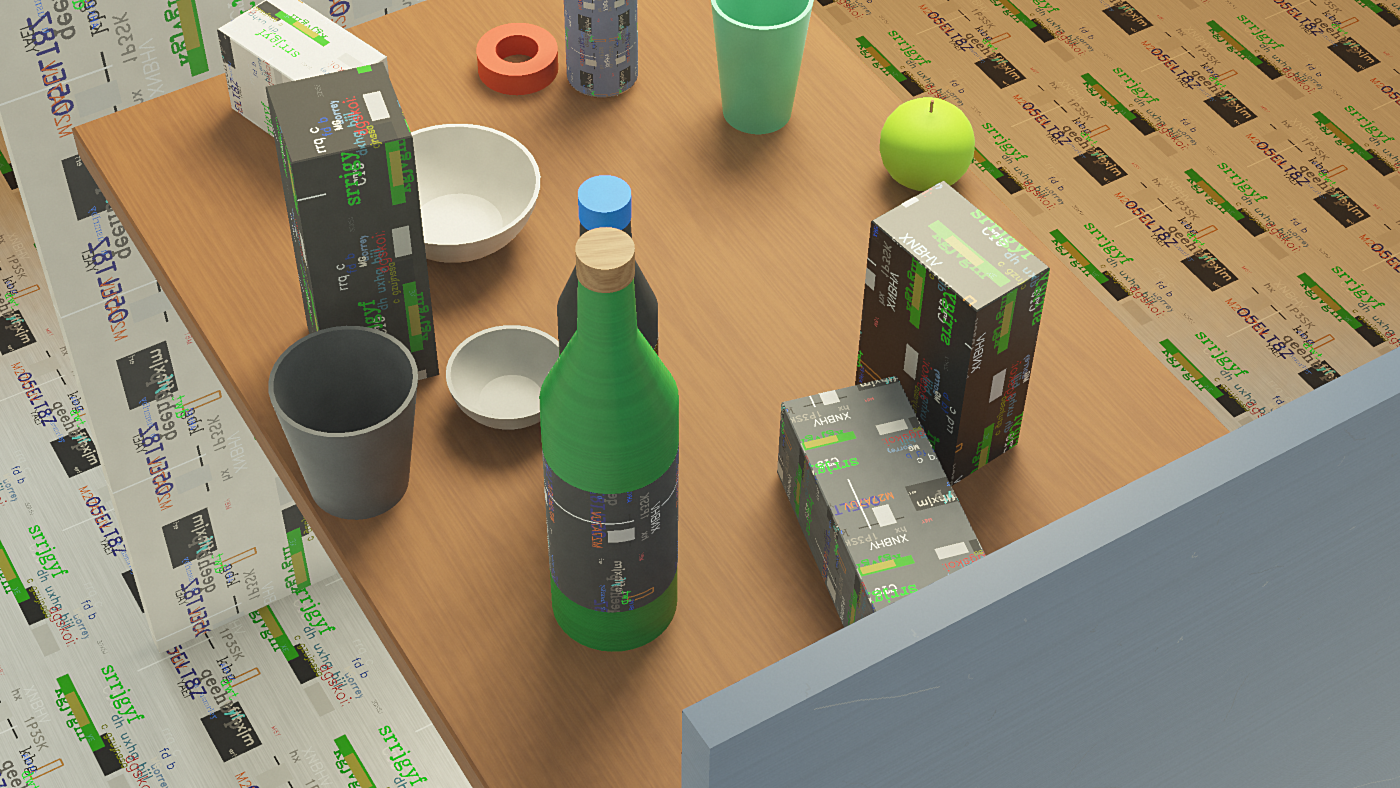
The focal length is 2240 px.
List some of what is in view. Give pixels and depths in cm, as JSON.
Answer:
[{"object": "bowl", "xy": [472, 190], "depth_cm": 158.1}, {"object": "box", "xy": [952, 323], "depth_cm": 132.3}]

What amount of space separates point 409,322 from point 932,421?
0.337 metres

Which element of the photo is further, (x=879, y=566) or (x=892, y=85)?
(x=892, y=85)

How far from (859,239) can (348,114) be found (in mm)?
401

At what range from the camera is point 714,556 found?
138.0 cm

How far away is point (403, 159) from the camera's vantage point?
52.22 inches

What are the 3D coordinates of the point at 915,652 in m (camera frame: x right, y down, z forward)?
(0.084, 0.101, 0.876)

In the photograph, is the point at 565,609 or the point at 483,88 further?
the point at 483,88

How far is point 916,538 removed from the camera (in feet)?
4.277

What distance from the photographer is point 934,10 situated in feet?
10.446

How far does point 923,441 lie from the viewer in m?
1.352

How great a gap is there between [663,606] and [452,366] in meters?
0.231

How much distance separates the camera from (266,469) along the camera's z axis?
2.336 metres

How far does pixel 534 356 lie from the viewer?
1468mm

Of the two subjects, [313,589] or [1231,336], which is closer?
[313,589]

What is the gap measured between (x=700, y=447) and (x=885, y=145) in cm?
27.8

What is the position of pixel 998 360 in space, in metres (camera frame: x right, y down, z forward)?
(0.180, -0.020, 1.351)

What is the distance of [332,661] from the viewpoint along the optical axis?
8.009ft
